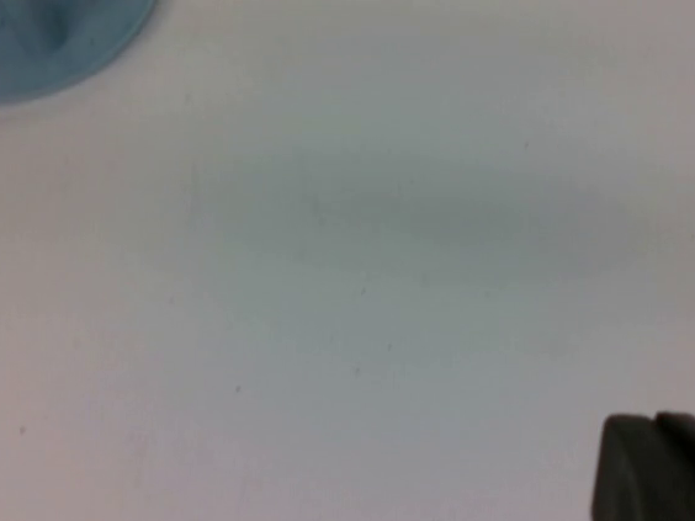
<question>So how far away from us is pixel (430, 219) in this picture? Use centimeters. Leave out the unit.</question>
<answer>37.1</answer>
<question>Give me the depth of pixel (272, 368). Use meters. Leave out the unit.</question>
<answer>0.341</answer>
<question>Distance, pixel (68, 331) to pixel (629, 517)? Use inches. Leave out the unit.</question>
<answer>11.9</answer>
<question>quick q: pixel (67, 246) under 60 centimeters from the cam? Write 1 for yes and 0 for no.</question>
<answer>1</answer>
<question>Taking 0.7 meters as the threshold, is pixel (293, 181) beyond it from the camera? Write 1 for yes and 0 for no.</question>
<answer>0</answer>
